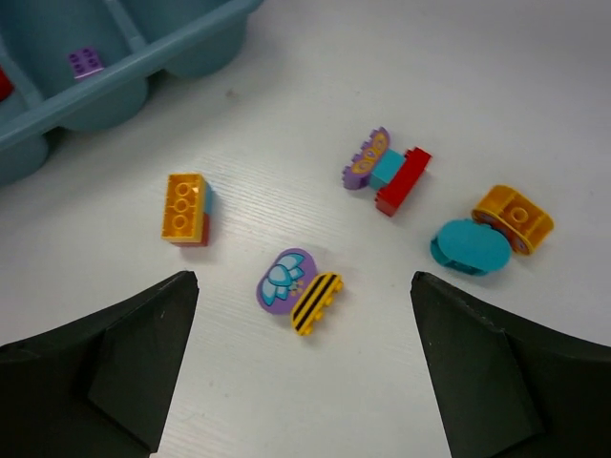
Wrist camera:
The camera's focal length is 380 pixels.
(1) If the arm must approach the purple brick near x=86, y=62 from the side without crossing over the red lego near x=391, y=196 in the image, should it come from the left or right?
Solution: left
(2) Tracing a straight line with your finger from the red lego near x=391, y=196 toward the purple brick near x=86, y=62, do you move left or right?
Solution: left
